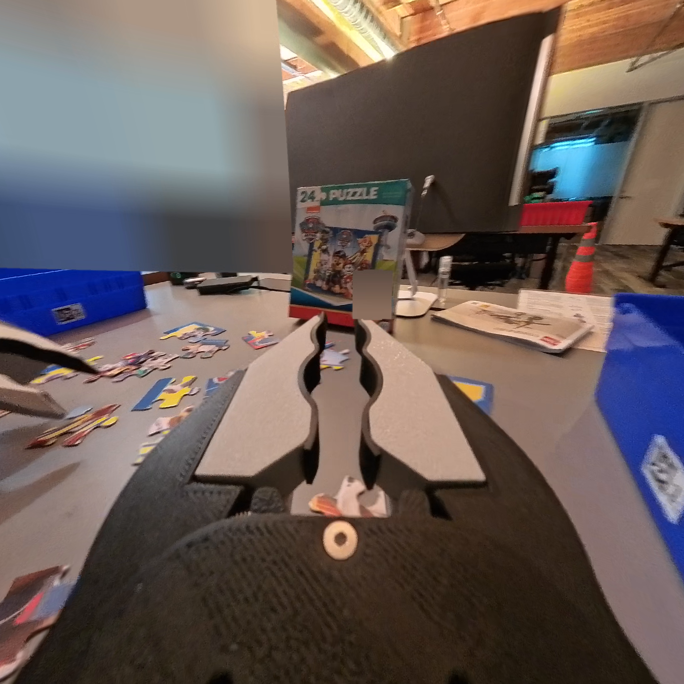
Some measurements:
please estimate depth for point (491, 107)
Somewhere near 39.6 cm.
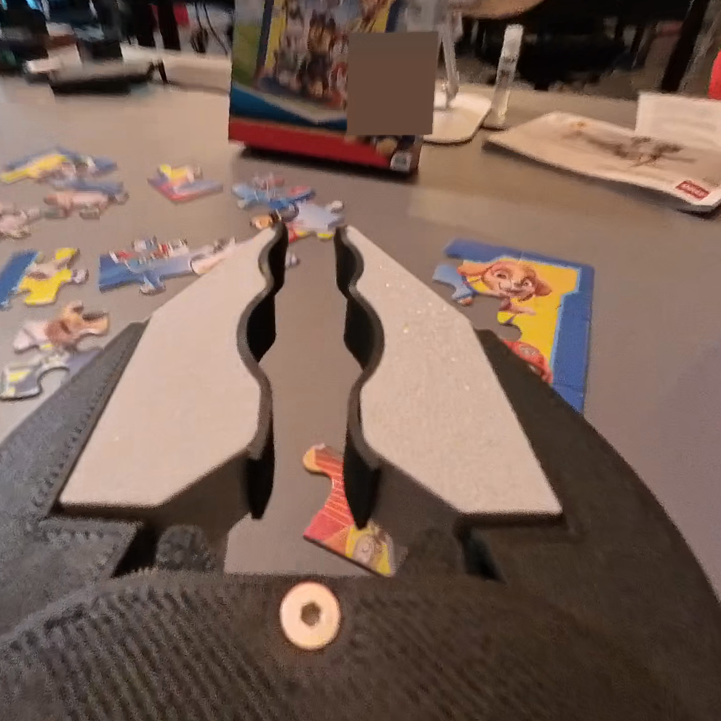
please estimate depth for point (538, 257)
Somewhere near 33.1 cm.
